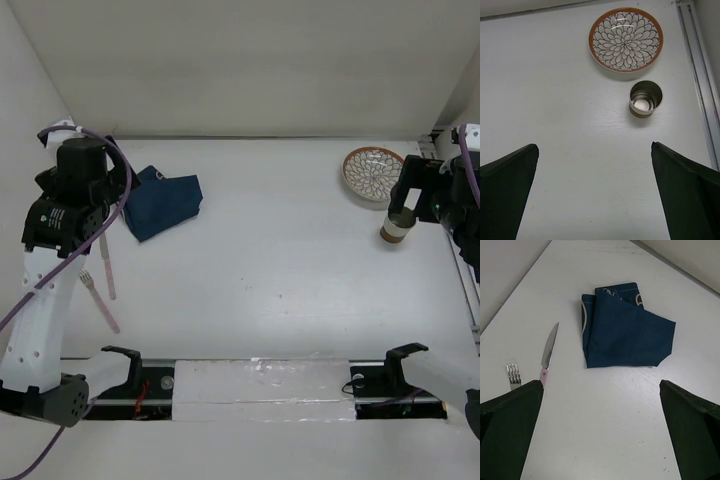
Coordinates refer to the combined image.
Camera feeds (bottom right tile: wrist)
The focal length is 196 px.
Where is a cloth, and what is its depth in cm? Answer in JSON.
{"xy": [624, 327], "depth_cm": 48.1}
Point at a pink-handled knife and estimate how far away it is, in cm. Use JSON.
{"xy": [549, 351], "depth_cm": 47.3}
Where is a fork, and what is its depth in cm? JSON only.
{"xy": [514, 374], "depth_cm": 44.8}
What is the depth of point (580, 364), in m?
0.483
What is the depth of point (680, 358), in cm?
53.5
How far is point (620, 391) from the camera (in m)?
0.489
